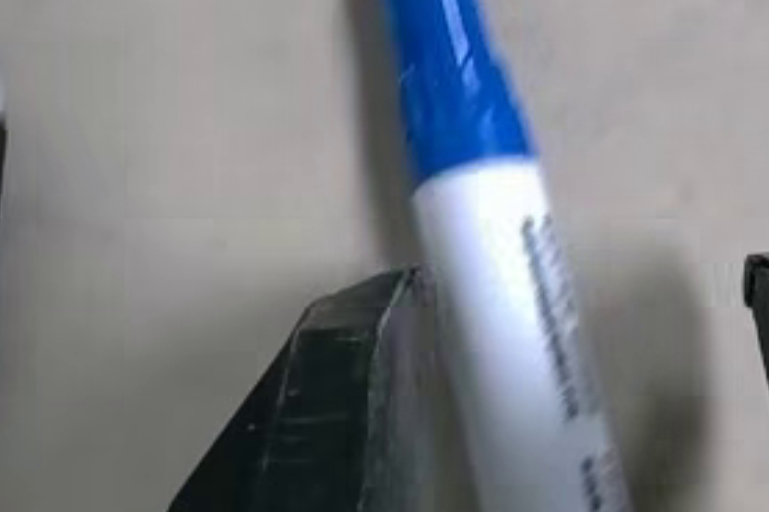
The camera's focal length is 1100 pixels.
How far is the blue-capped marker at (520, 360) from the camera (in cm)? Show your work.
Actual size: about 1.3 cm
Edge pixels: (455, 376), (584, 346)
Apparent size = sqrt((584 - 455)^2 + (376 - 346)^2) = 132 px
Distance from the camera = focal length * actual size / apparent size = 1100 * 1.3 / 132 = 10.8 cm
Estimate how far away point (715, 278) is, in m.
0.124
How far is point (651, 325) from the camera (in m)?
0.122
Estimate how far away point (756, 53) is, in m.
0.131
